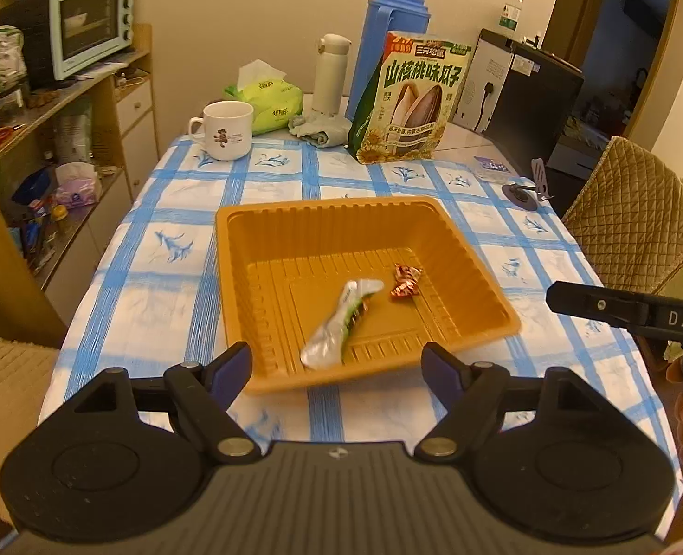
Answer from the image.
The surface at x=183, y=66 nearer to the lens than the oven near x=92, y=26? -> no
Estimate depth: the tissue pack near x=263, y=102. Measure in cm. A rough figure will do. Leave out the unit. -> 58
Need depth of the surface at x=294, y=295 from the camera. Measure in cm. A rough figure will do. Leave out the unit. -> 38
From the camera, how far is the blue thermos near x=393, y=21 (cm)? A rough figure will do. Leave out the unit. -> 50
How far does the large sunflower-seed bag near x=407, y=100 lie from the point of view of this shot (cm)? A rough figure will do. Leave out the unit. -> 53
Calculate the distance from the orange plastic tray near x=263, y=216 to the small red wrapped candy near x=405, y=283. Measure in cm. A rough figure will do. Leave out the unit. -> 18
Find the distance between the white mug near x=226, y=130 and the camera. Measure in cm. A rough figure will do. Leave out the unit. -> 49
